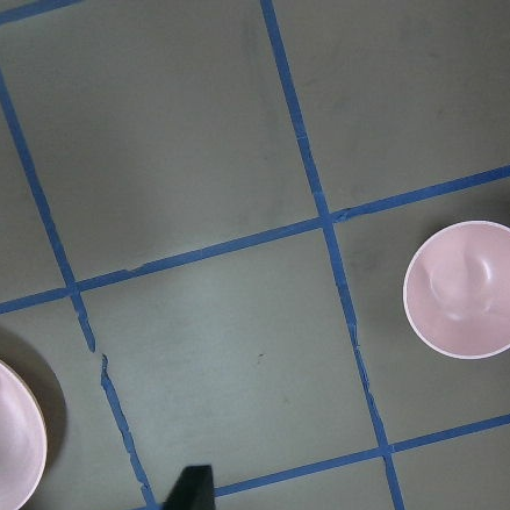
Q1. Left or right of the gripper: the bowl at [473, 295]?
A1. Right

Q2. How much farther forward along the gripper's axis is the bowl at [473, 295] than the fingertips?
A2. 0.353 metres

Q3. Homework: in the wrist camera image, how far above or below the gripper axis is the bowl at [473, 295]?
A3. Up by 0.007 metres

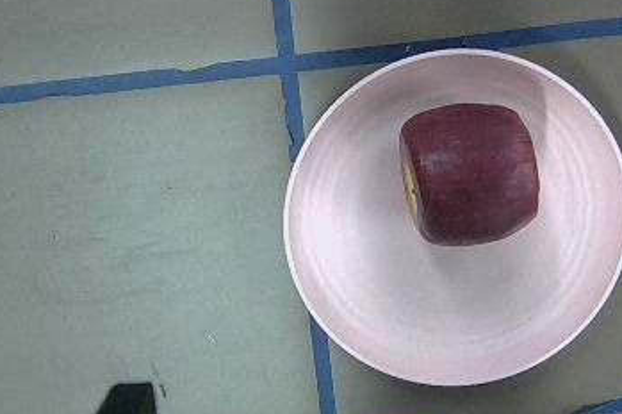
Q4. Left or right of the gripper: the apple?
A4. Right

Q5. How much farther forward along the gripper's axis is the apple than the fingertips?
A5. 0.261 metres

